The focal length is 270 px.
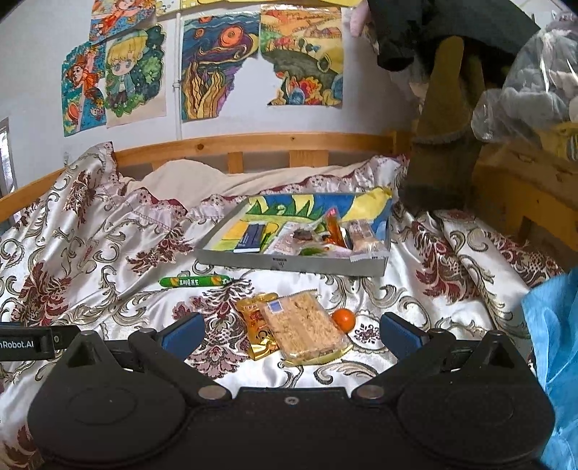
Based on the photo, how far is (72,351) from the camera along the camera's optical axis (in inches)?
2.41

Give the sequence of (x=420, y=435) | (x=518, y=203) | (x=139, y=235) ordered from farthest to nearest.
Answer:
(x=139, y=235) → (x=518, y=203) → (x=420, y=435)

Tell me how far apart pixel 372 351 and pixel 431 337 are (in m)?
0.229

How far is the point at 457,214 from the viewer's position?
0.406 meters

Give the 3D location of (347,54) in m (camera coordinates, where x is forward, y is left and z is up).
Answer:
(0.681, -0.174, 0.616)

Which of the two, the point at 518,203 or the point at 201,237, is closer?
the point at 518,203

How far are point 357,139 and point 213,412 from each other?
0.830 meters

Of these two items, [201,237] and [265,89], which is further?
[265,89]

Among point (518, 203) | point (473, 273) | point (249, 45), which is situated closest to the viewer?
point (473, 273)

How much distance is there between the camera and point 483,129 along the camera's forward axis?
0.276 m

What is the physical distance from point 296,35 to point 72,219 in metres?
0.805

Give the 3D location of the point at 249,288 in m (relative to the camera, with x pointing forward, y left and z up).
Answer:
(0.401, 0.064, -0.059)

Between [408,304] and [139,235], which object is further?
[139,235]

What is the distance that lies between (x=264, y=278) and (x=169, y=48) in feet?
2.688

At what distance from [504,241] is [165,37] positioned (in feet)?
3.458

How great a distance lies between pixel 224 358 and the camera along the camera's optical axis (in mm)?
304

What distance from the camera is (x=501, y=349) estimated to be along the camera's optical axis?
0.066 metres

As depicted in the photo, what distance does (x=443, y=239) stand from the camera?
0.401m

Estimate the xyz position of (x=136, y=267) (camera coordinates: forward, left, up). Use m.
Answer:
(0.471, 0.309, -0.035)

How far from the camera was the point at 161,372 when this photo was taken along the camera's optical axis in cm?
6.2

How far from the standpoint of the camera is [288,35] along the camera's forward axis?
649 mm

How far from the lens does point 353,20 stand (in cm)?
46.8

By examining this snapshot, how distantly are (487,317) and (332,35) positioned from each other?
0.858m
